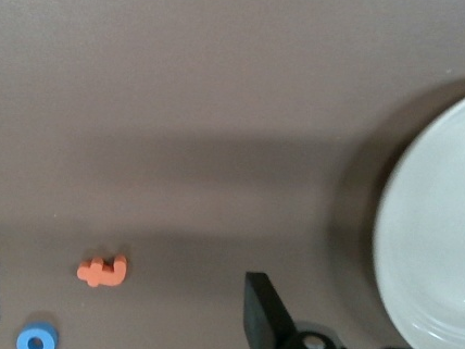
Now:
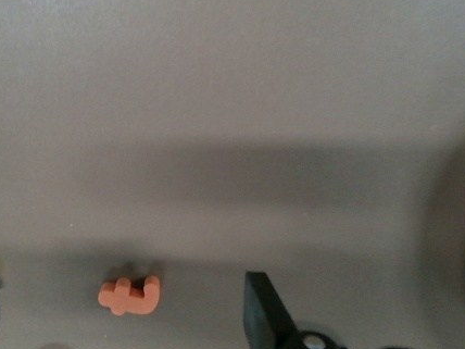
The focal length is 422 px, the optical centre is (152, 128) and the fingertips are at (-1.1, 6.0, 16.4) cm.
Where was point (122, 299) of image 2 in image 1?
[96, 274]
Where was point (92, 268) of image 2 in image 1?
[73, 248]
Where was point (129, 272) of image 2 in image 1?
[102, 251]
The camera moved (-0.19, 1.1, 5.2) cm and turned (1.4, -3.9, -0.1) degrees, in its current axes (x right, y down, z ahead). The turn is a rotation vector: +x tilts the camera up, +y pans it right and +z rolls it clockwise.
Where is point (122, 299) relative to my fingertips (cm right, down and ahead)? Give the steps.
Match in image 1: (96, 274)
Lens distortion: small, but the parallax is too slight for a reliable depth
Estimated depth ≈ 21.2 cm
Right of the camera = (x − centre x) × depth / focal length = (122 − 152) × 21.2 / 422 = -1.5 cm
Down from the camera = (y − centre y) × depth / focal length = (299 − 128) × 21.2 / 422 = 8.6 cm
Offset = (right, down, depth) − fingertips = (-1.5, 8.6, 21.2) − (-1.1, 6.0, 16.4) = (-0.4, 2.6, 4.8) cm
Would the fingertips close on that exact spot? no
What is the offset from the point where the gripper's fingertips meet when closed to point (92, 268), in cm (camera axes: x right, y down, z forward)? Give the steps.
Match in image 1: (73, 248)
Lens distortion: small, but the parallax is too slight for a reliable depth
Estimated depth ≈ 21.9 cm
Right of the camera = (x − centre x) × depth / focal length = (92 − 152) × 21.9 / 422 = -3.1 cm
Down from the camera = (y − centre y) × depth / focal length = (268 − 128) × 21.9 / 422 = 7.3 cm
Offset = (right, down, depth) − fingertips = (-3.1, 7.3, 21.9) − (-1.1, 6.0, 16.4) = (-2.0, 1.3, 5.5) cm
Would the fingertips close on that exact spot? no
